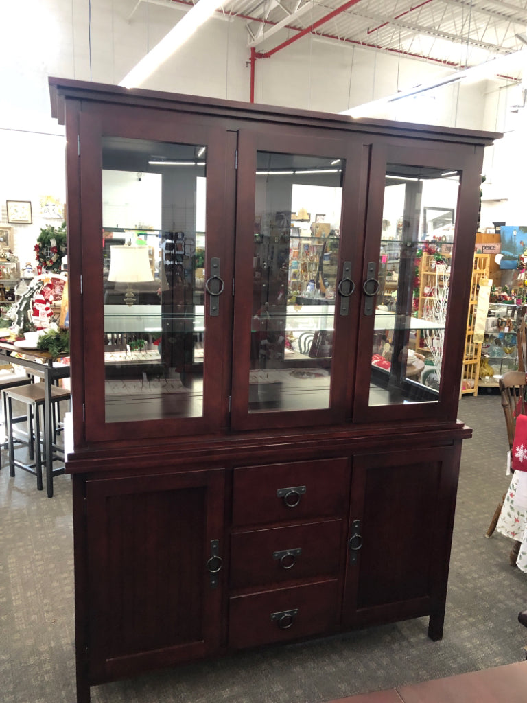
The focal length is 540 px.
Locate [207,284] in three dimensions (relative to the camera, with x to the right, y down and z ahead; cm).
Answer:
(-18, -22, 177)

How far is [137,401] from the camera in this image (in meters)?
1.86

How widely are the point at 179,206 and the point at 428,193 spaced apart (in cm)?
93

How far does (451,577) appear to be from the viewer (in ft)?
9.03

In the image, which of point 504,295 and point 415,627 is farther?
point 504,295

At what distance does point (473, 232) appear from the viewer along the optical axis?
6.65 feet

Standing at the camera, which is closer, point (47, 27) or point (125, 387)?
point (125, 387)

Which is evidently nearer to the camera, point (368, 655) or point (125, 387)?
point (125, 387)

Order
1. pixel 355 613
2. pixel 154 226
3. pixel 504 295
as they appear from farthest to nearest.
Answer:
pixel 504 295 > pixel 355 613 > pixel 154 226

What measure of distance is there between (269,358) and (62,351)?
2038 mm

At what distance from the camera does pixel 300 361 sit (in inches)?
80.4

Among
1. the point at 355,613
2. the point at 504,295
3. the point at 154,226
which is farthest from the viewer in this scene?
the point at 504,295

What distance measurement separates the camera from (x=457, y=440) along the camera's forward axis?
7.07 ft

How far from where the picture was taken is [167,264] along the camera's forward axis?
1.78m

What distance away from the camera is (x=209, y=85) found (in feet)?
26.2

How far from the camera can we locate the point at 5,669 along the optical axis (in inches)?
80.1

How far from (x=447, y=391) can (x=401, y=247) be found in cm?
59

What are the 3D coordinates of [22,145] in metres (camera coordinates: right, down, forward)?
(-3.27, -2.80, 7.35)

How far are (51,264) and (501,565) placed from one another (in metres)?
4.05

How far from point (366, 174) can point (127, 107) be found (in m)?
0.82

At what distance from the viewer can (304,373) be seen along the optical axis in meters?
2.04

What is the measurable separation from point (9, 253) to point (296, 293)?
693 cm

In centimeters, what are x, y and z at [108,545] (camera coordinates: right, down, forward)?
(-52, 64, 180)
